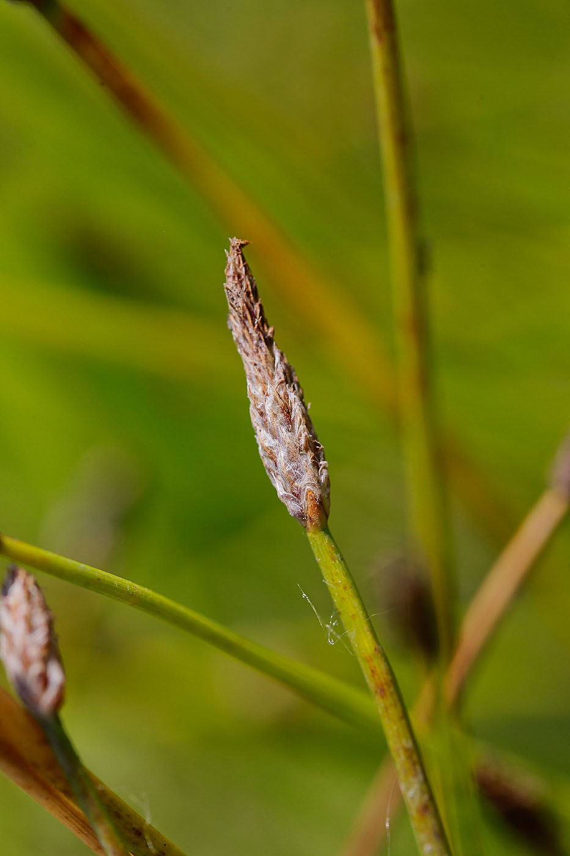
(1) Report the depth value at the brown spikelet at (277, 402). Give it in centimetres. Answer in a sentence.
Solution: The brown spikelet at (277, 402) has a depth from the camera of 6.1 cm.
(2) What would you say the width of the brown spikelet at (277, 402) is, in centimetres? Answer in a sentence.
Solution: The real width of the brown spikelet at (277, 402) is roughly 0.3 cm.
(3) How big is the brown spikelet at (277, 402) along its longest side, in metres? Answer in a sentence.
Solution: The actual length of the brown spikelet at (277, 402) is close to 0.016 m.
